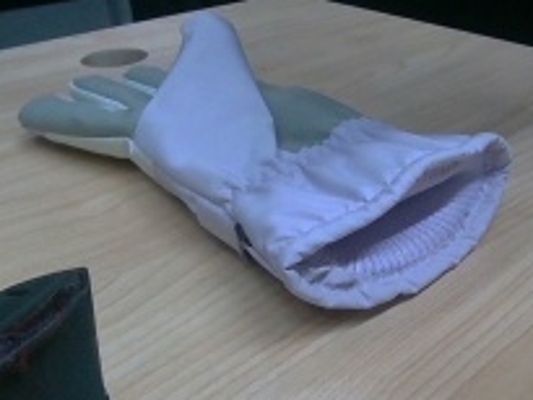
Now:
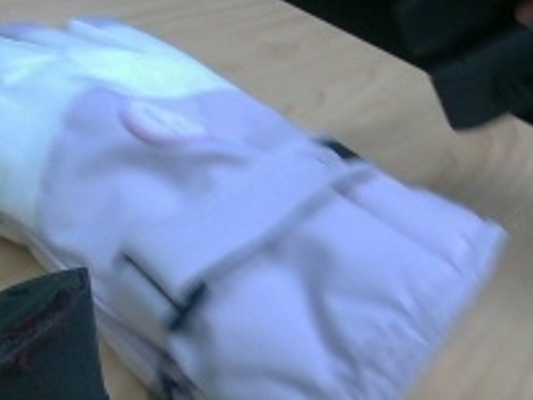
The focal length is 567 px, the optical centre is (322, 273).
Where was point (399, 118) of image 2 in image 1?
[478, 73]
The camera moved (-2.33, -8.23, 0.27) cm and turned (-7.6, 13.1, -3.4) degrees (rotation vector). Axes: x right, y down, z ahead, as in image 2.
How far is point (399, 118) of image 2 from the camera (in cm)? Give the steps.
Same point in image 1: (478, 73)
Lens distortion: small
Without the rotation = (478, 73) rotated by (7.6, -13.1, 3.4) degrees = (363, 0)
Shift in y = 0 - 118 = -118 px
Pixels from centre = 0 - 273 = -273 px
Depth = (focal length * move down - pixels from centre * move ahead) / shift = (567 * (-8.23) - (-273) * 0.27) / (-118) = (-4666.41 - (-73.71)) / (-118) = -4592.7 / (-118) = 38.9 cm
